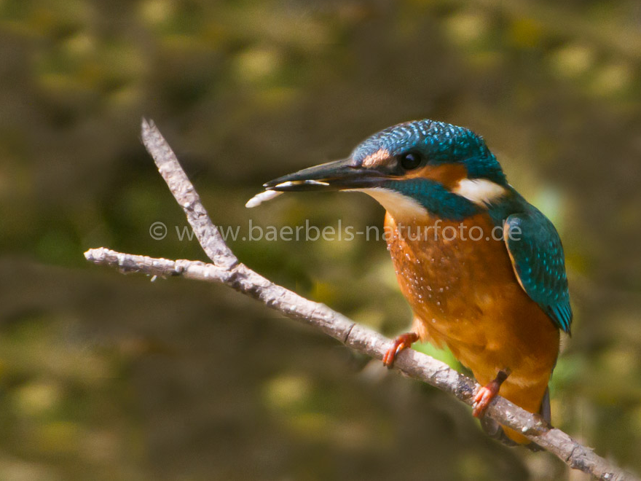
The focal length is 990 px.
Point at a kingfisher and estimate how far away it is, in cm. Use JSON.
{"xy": [461, 256], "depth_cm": 28.2}
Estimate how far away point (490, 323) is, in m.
0.29
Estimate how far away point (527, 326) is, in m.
0.30
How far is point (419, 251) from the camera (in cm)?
28.5
